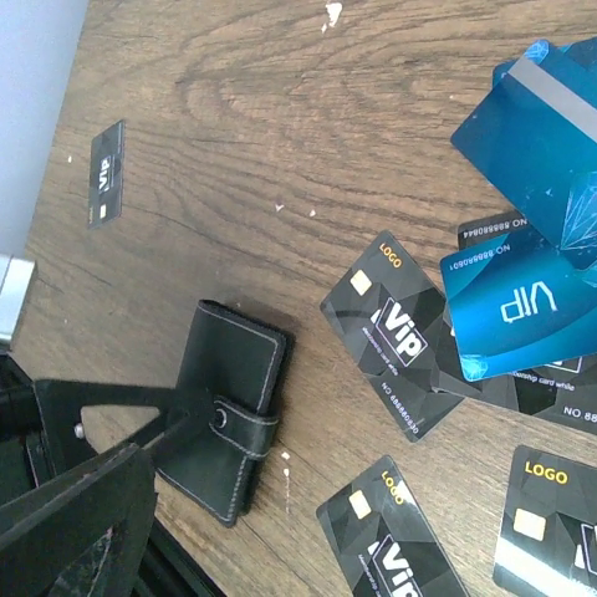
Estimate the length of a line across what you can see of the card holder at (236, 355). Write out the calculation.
Real size ≈ 10.7 cm
Opposite edges: (201, 506), (248, 317)
Apparent size = √((248 − 201)² + (506 − 317)²) = 195 px
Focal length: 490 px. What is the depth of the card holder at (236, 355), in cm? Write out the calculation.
Distance from the camera = focal length × real size ÷ apparent size = 490 × 10.7 ÷ 195 = 26.9 cm
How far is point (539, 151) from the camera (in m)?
0.19
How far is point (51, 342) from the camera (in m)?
0.43
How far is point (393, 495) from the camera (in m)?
0.21
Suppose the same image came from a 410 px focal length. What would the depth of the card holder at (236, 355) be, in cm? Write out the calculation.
Distance from the camera = focal length × real size ÷ apparent size = 410 × 10.7 ÷ 195 = 22.5 cm
